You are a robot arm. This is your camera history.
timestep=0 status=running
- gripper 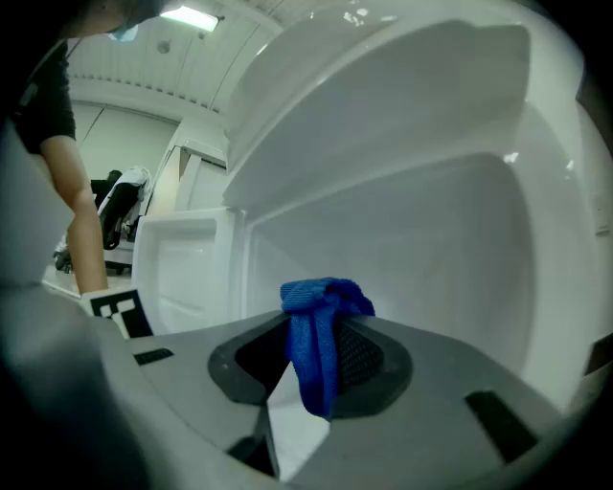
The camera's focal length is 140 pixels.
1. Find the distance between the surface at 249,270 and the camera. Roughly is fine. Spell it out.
Nineteen centimetres
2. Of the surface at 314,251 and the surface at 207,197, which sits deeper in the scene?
The surface at 207,197
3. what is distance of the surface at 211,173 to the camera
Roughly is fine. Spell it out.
Fifty-eight centimetres
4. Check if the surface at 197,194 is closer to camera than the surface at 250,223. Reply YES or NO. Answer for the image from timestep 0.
NO
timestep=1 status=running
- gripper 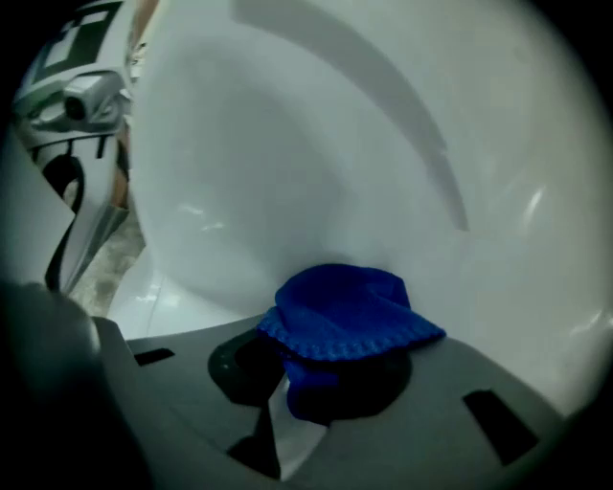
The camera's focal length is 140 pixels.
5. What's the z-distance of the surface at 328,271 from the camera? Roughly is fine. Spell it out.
Ten centimetres
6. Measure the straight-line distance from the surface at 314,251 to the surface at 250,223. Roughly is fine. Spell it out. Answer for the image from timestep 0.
Eleven centimetres
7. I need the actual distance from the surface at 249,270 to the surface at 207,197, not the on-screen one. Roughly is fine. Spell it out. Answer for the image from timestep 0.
Fifty-eight centimetres
